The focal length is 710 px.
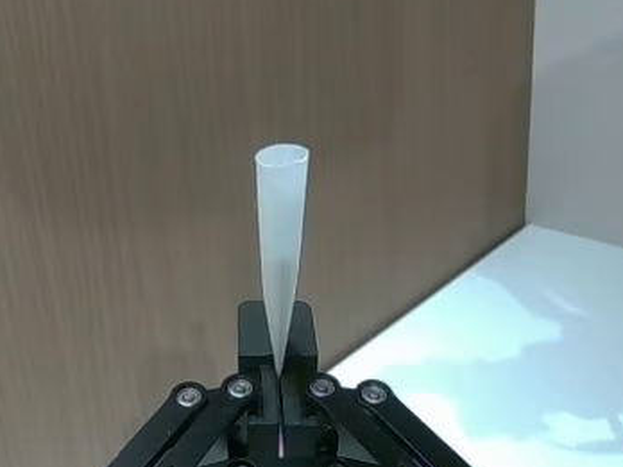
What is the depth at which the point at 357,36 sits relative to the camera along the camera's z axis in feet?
1.853

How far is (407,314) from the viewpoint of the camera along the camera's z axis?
74.4cm

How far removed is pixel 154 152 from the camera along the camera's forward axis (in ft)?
1.445

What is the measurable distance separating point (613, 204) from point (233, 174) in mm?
511

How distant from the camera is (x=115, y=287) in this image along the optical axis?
44.5cm

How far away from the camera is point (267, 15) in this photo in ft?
1.585

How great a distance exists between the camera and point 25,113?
1.200 ft

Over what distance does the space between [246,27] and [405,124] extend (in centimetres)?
22.8

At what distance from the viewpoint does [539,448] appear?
56.1 centimetres

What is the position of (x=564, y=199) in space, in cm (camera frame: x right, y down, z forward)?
(29.8, -4.2, 86.2)

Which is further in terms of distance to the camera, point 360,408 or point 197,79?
point 197,79

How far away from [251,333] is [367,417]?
32mm

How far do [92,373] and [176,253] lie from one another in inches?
3.71

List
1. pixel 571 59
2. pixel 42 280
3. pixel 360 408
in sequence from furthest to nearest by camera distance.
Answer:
pixel 571 59
pixel 42 280
pixel 360 408

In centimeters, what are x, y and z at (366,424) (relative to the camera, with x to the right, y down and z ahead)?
(1.1, 4.0, 15.4)

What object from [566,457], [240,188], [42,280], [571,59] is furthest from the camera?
[571,59]

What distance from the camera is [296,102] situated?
53.0cm

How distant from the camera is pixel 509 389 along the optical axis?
62.8cm

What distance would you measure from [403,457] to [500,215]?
74.2cm

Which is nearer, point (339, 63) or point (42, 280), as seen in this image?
point (42, 280)

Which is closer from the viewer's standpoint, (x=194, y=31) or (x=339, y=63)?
(x=194, y=31)

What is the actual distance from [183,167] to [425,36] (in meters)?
0.292

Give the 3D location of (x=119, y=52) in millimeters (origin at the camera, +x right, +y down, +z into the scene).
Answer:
(-113, -107, 400)
